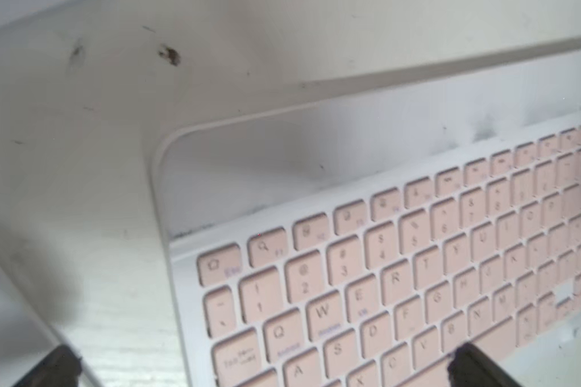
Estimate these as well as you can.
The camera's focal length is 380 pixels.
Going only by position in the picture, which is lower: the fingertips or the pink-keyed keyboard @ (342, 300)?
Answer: the fingertips
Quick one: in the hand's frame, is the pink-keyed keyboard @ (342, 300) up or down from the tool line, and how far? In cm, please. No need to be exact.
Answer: down 3 centimetres
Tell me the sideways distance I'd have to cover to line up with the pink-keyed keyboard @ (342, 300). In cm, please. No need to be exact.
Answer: right 3 centimetres
